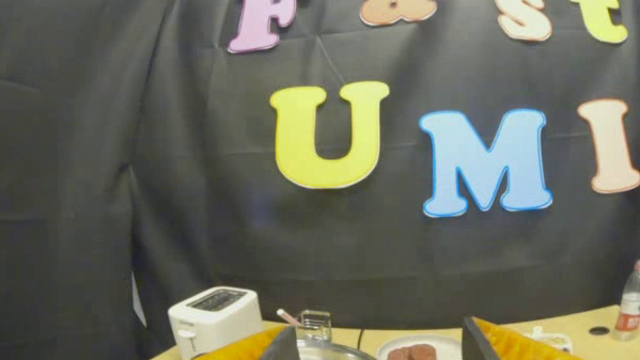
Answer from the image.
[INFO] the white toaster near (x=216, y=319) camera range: 24.6 in.
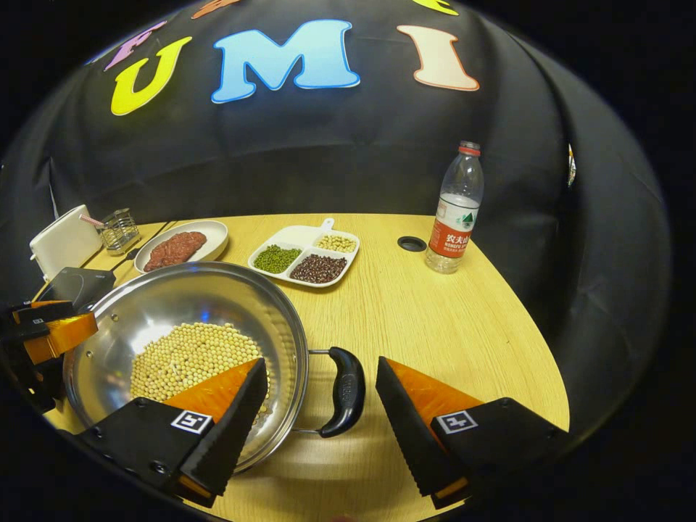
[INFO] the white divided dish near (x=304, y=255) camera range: 14.5 in.
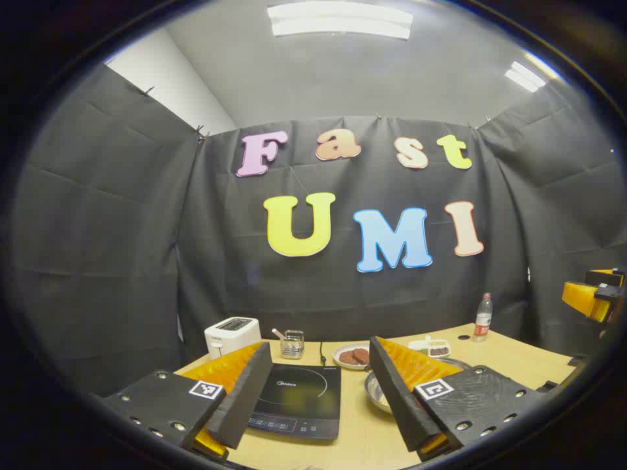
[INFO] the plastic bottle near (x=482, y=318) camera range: 20.9 in.
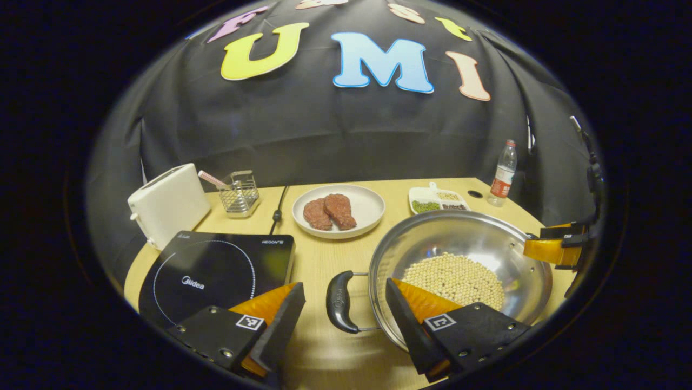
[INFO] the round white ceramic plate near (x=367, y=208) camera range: 16.3 in.
